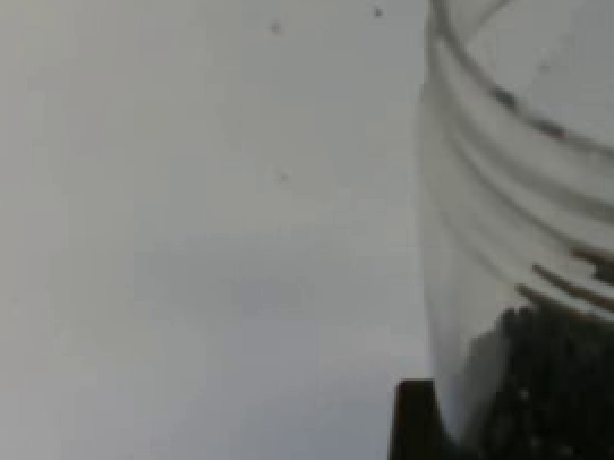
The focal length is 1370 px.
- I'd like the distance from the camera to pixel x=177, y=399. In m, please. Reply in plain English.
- 0.359 metres from the camera.
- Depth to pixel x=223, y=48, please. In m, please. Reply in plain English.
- The camera is 0.480 metres from pixel x=223, y=48.
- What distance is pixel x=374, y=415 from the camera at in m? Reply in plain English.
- Approximately 0.350 metres.
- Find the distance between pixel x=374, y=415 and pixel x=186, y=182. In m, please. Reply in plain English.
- Best guess: 0.112 metres.
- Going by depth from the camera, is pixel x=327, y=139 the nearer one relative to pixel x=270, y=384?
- No.
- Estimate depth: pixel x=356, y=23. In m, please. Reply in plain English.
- Looks like 0.486 metres.
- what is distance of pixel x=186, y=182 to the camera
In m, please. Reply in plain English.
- It's 0.425 metres away.
